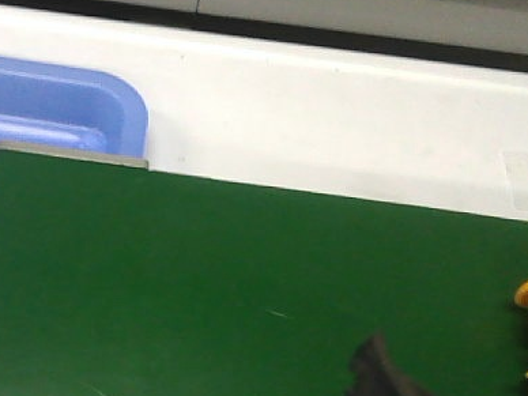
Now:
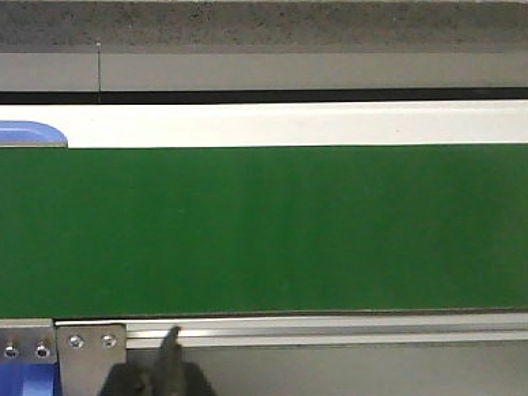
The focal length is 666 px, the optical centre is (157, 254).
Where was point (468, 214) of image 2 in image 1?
out of view
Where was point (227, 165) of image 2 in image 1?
[350, 232]
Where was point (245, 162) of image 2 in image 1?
[374, 230]
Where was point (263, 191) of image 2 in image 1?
[390, 288]
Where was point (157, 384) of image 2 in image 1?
on the gripper
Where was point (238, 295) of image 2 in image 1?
out of view
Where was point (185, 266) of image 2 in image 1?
out of view
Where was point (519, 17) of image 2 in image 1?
out of view
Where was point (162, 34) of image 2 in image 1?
out of view
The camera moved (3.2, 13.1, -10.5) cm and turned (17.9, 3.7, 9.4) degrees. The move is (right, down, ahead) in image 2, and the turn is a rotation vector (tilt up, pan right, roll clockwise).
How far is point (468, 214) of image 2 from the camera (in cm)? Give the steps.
Match in image 1: out of view, so can't triangulate
Depth by eye: about 38.8 cm
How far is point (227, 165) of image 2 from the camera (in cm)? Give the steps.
Match in image 1: (350, 232)
Lens distortion: small
Without the rotation = (350, 232) rotated by (-17.9, -3.7, -9.4) degrees = (320, 414)
Shift in y = 414 - 165 = 249 px
Pixels from centre = 414 - 254 = 160 px
Depth = (focal length * move down - pixels from centre * move ahead) / shift = (666 * 13.1 - 160 * (-10.5)) / 249 = (8724.6 - (-1680)) / 249 = 10404.6 / 249 = 41.8 cm
